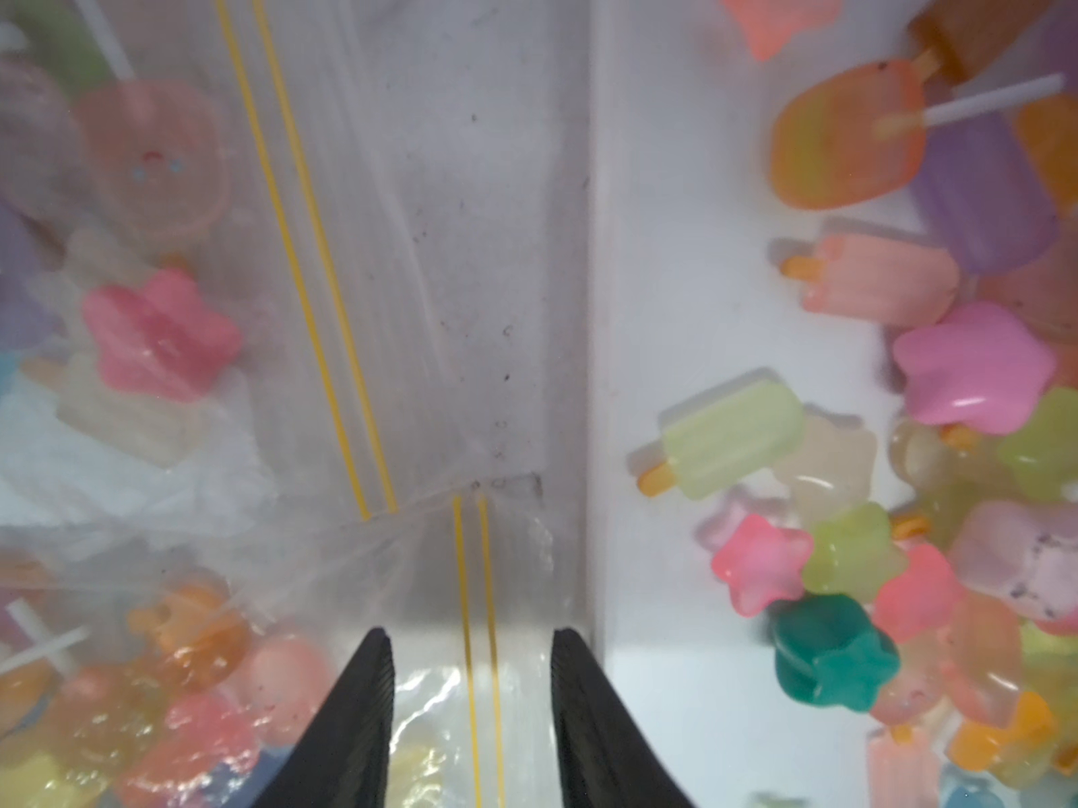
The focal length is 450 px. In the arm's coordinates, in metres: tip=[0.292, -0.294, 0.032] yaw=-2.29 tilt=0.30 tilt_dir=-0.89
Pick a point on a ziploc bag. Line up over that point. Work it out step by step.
Ziploc bag: at (141, 346)
Where the gripper would land: (477, 616)
Error right in the image: about -0.059 m
Error up in the image: about 0.061 m
Image right, in the arm's axes = (cos(yaw), sin(yaw)) = (cos(-2.29), sin(-2.29)) = (-0.659, -0.752)
Image up, in the arm's axes = (-sin(yaw), cos(yaw)) = (0.752, -0.659)
Move = error right * image right + error up * image up = -0.059 * (-0.659, -0.752) + 0.061 * (0.752, -0.659) = (0.085, 0.004) m
New position = tip + move = (0.292, -0.294) + (0.085, 0.004) = (0.377, -0.290) m
Distance to move = sqrt(0.085^2 + 0.004^2) = 0.085 m
Lined up before the move (within 0.02 m)? 0.085 >= 0.02, so no
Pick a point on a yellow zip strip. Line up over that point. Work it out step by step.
Yellow zip strip: at (248, 105)
Where the gripper would land: (477, 616)
Error right in the image: about -0.039 m
Error up in the image: about 0.100 m
Image right, in the arm's axes = (cos(yaw), sin(yaw)) = (cos(-2.29), sin(-2.29)) = (-0.659, -0.752)
Image up, in the arm's axes = (-sin(yaw), cos(yaw)) = (0.752, -0.659)
Move = error right * image right + error up * image up = -0.039 * (-0.659, -0.752) + 0.100 * (0.752, -0.659) = (0.101, -0.037) m
New position = tip + move = (0.292, -0.294) + (0.101, -0.037) = (0.393, -0.331) m
Distance to move = sqrt(0.101^2 + (-0.037)^2) = 0.108 m
Lined up before the move (within 0.02 m)? 0.108 >= 0.02, so no
